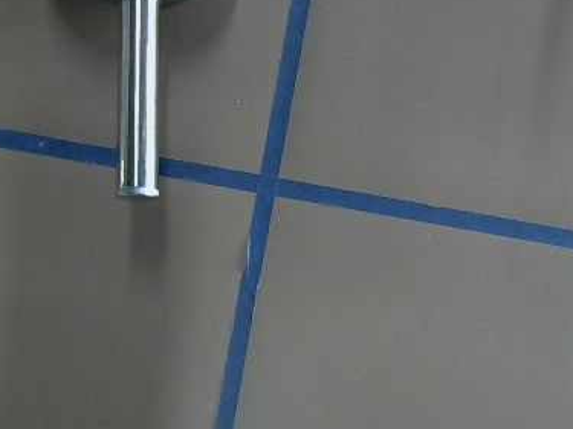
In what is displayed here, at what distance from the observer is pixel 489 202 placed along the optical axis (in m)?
0.375

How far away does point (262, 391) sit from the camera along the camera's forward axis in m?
0.376

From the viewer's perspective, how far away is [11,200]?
0.377m

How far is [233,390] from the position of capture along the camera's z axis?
14.79 inches

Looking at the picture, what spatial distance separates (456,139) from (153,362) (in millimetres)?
199

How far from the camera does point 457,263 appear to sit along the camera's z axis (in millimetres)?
375

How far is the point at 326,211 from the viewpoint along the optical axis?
0.376 meters

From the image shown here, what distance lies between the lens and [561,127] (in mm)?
374

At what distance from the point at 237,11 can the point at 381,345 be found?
193mm

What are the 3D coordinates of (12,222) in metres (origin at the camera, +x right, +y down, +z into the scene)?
(-0.140, 0.004, 0.377)

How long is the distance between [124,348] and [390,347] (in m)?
0.140

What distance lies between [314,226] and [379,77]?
87mm

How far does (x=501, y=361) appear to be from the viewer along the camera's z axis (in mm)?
374

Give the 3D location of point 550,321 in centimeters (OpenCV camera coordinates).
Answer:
(14.4, 5.8, 37.4)

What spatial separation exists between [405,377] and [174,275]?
0.441ft

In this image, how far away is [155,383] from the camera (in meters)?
0.376

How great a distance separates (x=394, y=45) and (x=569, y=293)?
165 millimetres

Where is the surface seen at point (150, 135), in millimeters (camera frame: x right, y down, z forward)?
(-61, -36, 324)
